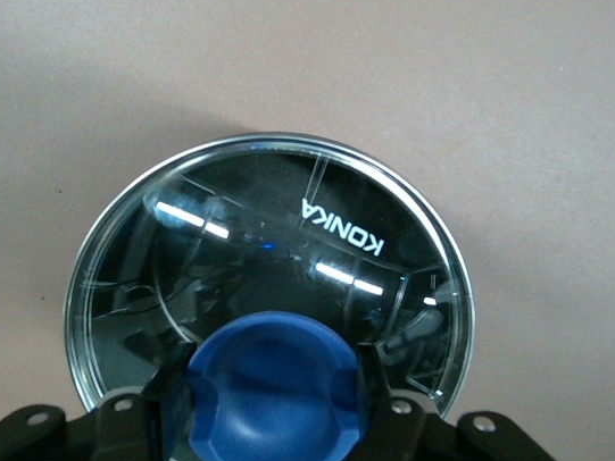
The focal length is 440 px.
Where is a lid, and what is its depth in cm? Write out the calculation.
Location: (255, 223)
Edges: (74, 270), (467, 275)
Size in the image = √((467 − 74)² + (275 − 270)²) = 393 px
Real size ≈ 15.6 cm
Distance = focal length × real size / size in the image = 440 × 15.6 / 393 = 17.5 cm
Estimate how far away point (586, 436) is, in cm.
30.2
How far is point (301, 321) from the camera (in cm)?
14.4
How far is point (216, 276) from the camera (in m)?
0.193
